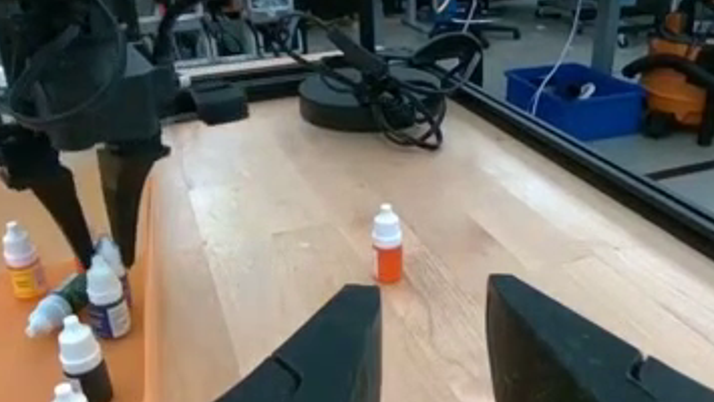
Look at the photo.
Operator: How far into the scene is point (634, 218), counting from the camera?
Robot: roughly 45.7 centimeters
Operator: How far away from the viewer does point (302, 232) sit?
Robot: roughly 46.1 centimeters
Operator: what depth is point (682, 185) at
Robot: roughly 226.2 centimeters
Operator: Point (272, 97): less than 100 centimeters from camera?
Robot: yes
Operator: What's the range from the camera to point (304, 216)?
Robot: roughly 48.3 centimeters
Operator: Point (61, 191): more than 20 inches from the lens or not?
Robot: no
